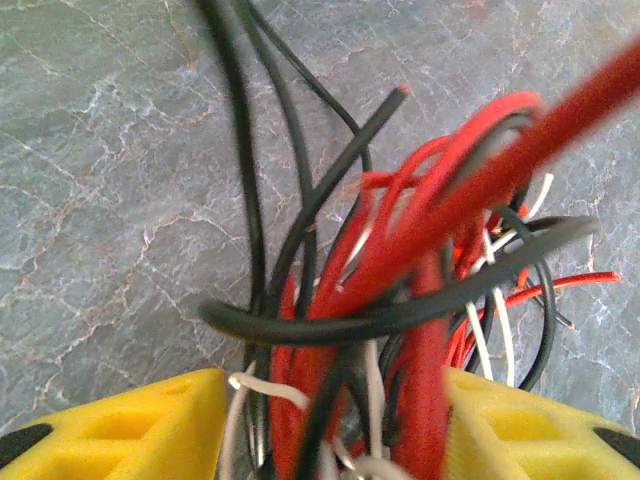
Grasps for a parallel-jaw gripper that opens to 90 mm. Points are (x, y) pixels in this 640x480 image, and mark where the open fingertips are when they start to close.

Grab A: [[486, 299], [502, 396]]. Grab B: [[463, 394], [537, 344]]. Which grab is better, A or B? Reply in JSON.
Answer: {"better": "B", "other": "slips"}

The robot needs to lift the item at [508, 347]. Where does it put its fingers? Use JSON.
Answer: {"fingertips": [[476, 368], [515, 337]]}

